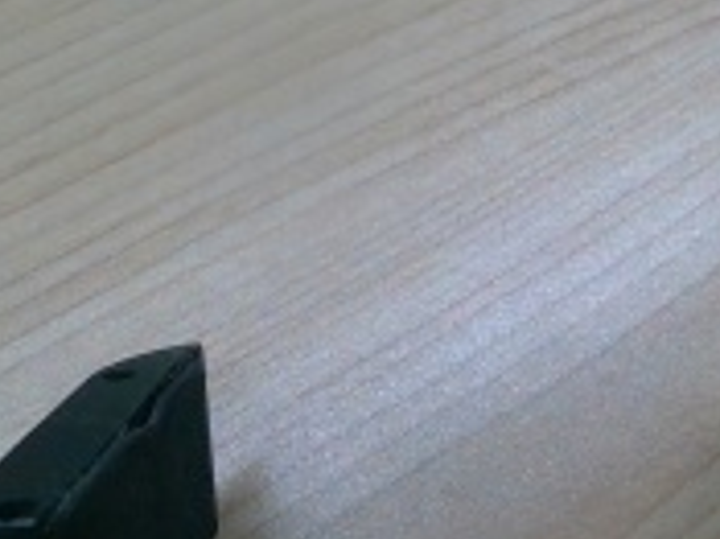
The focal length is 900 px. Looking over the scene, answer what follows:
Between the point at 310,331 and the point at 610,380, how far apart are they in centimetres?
3.9

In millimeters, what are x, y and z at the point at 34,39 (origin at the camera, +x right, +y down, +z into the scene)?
(-51, -36, 152)

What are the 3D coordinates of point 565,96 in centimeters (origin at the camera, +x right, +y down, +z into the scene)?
(3.2, -2.6, 13.8)

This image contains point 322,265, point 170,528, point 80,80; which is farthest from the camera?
point 80,80

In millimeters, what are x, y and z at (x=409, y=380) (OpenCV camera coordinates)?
(6, 14, 112)

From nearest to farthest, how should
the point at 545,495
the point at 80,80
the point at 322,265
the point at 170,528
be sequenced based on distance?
1. the point at 170,528
2. the point at 545,495
3. the point at 322,265
4. the point at 80,80

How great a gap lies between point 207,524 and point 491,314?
0.04m

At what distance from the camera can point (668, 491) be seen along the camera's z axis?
10.1 cm

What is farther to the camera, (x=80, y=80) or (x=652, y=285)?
(x=80, y=80)

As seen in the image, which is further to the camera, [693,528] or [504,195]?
[504,195]

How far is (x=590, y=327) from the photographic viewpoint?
115mm

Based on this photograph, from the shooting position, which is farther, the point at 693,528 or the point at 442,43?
the point at 442,43

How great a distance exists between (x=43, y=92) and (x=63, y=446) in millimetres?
88

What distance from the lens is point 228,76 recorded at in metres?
0.14

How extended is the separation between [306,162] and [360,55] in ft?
0.08

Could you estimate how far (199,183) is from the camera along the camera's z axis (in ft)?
0.43

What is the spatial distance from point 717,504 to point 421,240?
5.2 cm

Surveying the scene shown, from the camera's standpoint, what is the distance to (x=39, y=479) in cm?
6.7

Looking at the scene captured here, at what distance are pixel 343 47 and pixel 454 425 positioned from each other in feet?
0.22

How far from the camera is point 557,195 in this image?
0.13 meters

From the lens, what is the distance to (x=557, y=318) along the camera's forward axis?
0.379 feet

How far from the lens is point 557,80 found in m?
0.14

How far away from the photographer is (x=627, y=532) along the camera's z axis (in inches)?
3.89
